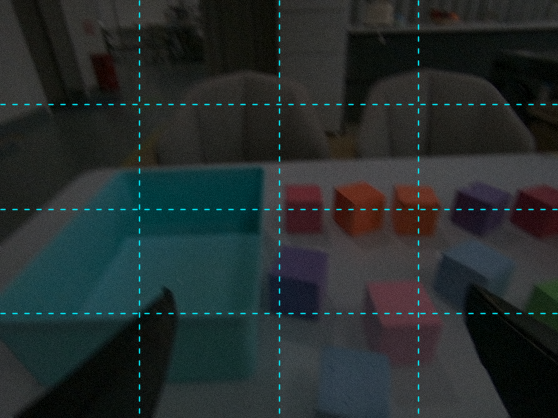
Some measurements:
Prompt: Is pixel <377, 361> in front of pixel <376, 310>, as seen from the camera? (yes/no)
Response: Yes

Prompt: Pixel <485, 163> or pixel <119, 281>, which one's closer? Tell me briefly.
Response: Pixel <119, 281> is closer.

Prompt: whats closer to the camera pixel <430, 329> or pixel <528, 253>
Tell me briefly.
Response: Should be pixel <430, 329>.

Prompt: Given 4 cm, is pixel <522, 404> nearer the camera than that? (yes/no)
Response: No

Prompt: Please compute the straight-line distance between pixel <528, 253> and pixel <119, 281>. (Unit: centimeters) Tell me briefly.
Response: Best guess: 60.2 cm.

